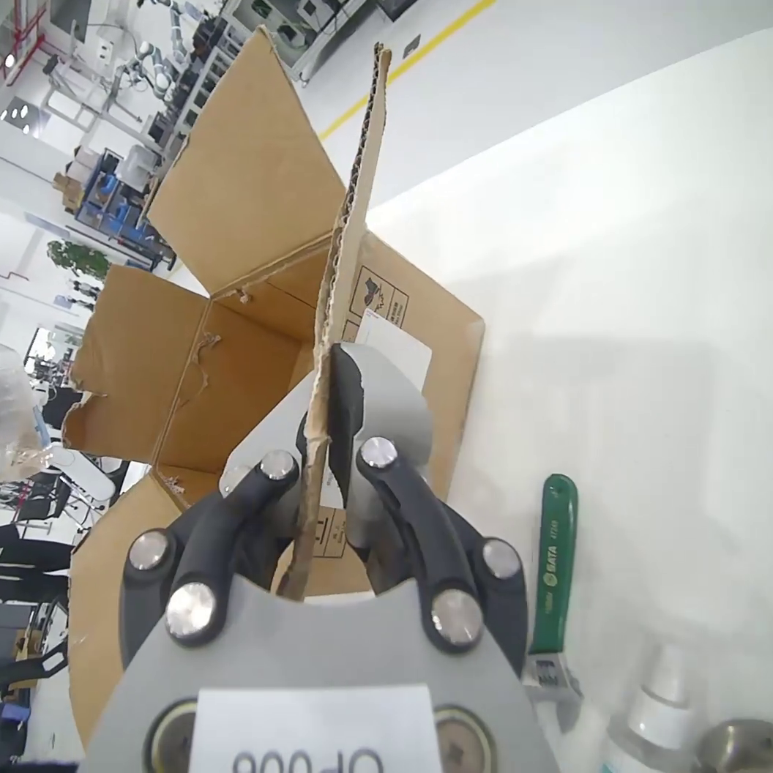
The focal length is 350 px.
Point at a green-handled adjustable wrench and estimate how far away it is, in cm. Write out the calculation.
Location: (548, 680)
Edge pixels: (548, 477), (553, 700)
Span in the image = sqrt((553 - 548)^2 + (700 - 477)^2) = 223 px
Real span ≈ 13.3 cm
Distance = focal length * real span / span in the image = 350 * 13.3 / 223 = 20.9 cm
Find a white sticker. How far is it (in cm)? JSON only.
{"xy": [360, 728], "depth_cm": 4.5}
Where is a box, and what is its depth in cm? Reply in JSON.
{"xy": [181, 374], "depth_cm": 47.1}
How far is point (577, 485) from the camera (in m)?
0.221
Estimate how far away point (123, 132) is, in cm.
473.2
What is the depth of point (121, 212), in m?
5.207
